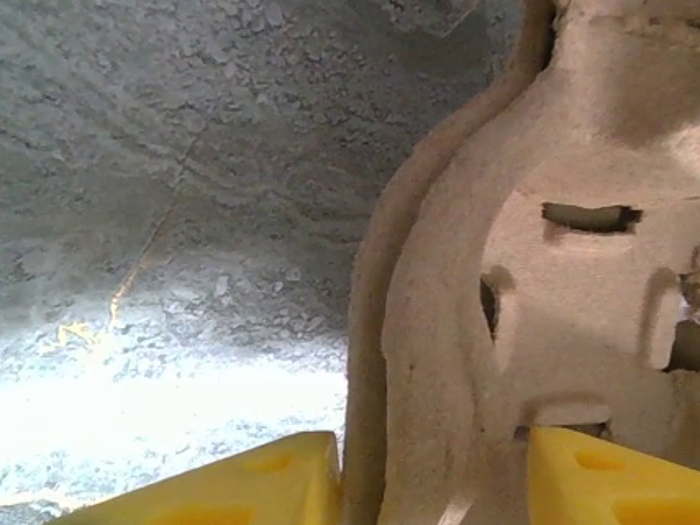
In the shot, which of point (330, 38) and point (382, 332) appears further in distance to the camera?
point (330, 38)

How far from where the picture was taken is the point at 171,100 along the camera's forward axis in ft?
0.331

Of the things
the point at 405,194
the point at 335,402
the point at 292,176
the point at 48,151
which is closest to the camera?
the point at 405,194

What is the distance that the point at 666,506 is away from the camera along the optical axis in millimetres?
69

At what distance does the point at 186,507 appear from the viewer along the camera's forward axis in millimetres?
75

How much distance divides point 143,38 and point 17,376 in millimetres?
56

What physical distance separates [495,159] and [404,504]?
43mm

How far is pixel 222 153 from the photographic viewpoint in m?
0.108

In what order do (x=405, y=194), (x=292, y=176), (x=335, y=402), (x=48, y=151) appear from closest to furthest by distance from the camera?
(x=405, y=194)
(x=48, y=151)
(x=292, y=176)
(x=335, y=402)

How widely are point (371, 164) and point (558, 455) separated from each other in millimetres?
65

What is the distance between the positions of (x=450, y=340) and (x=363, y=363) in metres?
0.012

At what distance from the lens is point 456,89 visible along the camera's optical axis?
0.125m

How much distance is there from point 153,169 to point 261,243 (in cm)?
2.4

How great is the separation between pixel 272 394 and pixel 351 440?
0.052 metres

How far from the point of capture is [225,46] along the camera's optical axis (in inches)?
3.98

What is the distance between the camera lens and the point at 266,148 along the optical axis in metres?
0.111

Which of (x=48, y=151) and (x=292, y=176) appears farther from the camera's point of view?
(x=292, y=176)

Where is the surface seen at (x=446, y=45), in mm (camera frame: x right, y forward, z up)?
(18, 120, 42)

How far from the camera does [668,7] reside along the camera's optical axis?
0.071m

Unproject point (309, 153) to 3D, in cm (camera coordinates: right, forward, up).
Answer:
(-0.7, 11.6, 2.0)

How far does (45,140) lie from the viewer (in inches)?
3.75

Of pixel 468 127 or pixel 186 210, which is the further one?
pixel 186 210

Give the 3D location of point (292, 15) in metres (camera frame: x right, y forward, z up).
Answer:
(-0.009, 0.104, 0.040)
